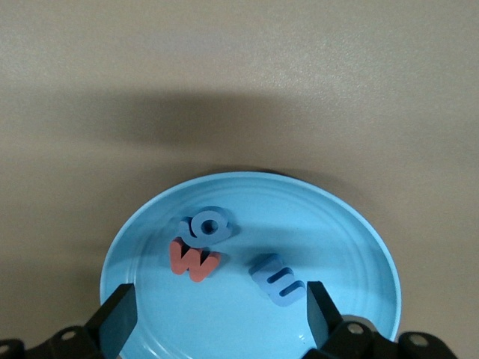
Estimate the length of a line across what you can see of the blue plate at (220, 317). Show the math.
True span ≈ 18.1 cm
Edge pixels: (104, 265), (394, 265)
Span in pixels = 394 - 104 = 290 px
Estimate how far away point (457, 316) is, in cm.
20.7
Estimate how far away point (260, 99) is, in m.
0.17
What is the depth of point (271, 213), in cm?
18.9
